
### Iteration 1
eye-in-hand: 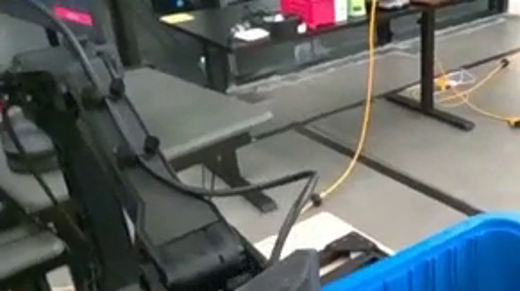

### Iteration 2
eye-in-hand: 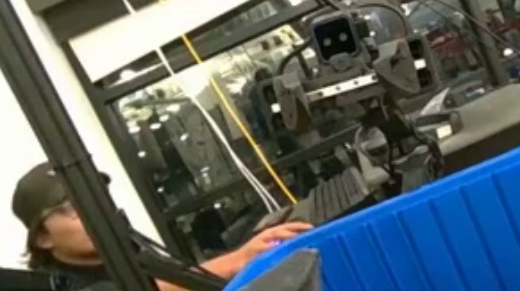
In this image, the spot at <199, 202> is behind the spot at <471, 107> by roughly 2.64 m.
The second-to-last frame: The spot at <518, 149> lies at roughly 3.07 m from the camera.
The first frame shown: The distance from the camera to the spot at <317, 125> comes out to 3.68 m.
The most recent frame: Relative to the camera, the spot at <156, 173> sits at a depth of 4.07 m.
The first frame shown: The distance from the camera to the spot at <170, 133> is 1.17 m.
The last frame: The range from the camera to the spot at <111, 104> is 4.04 m.
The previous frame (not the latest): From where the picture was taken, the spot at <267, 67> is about 4.37 m away.
